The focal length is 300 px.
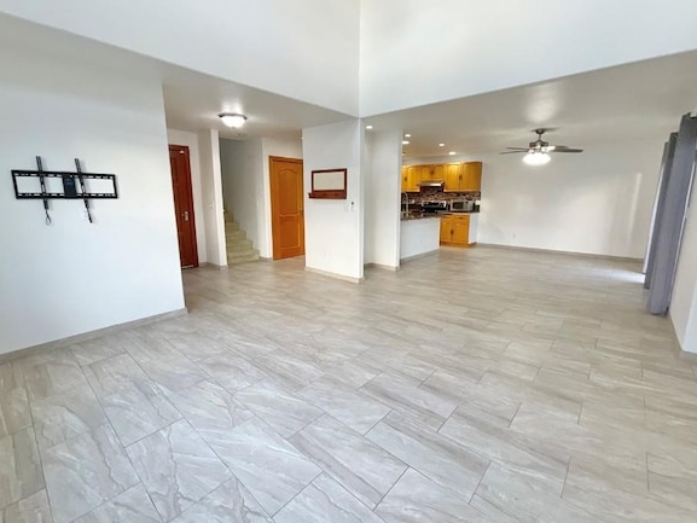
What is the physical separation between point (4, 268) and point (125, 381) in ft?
4.96

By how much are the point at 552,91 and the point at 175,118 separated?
532 centimetres

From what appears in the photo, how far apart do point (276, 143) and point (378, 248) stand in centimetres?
326

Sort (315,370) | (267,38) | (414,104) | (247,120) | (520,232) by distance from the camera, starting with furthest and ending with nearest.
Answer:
(520,232) > (247,120) > (414,104) > (267,38) > (315,370)

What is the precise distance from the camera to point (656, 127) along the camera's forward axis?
5.14 metres

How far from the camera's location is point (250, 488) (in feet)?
5.26

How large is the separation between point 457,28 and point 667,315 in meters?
4.44

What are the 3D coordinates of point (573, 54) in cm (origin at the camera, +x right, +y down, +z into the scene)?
(215, -198, 278)

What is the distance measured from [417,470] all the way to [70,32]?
379 centimetres

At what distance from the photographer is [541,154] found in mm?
5975

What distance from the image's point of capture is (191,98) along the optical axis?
3.74m

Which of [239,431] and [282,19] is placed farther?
[282,19]

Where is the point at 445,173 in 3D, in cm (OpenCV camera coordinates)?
(296, -271, 910)

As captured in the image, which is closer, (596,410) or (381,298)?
(596,410)

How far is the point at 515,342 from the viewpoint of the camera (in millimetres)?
3152

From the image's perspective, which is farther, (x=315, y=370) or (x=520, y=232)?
(x=520, y=232)

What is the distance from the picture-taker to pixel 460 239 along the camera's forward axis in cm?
895

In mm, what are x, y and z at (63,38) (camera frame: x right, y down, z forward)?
(-2182, -1718, 2302)

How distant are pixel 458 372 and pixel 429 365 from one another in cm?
25

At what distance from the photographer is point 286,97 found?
12.0 ft

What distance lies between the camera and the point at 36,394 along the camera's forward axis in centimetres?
237

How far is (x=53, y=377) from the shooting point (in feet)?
8.47

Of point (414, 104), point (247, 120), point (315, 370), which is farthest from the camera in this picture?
point (247, 120)
